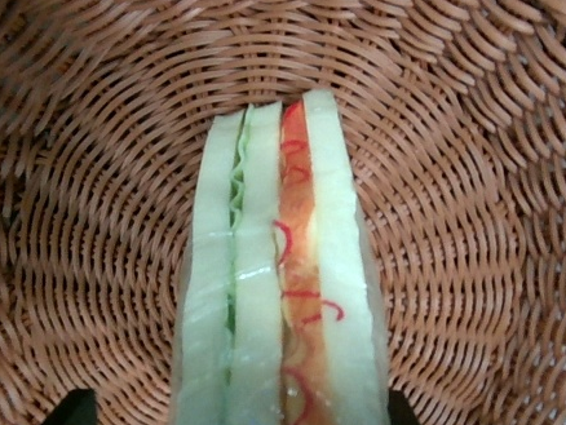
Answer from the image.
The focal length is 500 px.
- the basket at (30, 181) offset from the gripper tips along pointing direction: 5.4cm.
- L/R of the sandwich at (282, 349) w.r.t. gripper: Right.
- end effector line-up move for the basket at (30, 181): 9.0cm left and 6.8cm up.
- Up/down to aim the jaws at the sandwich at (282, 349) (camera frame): Up.
